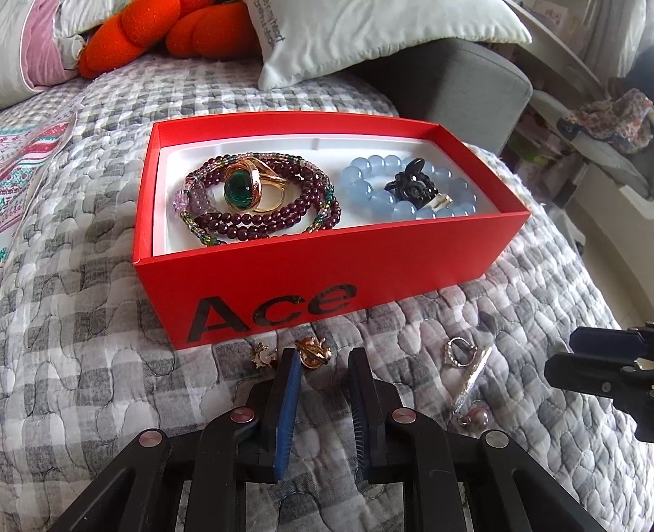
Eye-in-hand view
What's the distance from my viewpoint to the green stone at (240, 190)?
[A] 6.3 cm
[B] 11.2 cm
B

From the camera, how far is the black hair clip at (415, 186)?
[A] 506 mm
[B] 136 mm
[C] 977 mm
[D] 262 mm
B

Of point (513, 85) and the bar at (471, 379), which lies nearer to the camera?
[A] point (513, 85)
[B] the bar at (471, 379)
B

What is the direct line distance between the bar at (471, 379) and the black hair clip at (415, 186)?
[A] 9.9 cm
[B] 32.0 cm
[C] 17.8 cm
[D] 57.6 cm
A

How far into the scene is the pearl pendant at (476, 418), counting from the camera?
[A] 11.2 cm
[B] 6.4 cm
A

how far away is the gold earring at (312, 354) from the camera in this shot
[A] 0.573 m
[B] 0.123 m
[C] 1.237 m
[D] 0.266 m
B

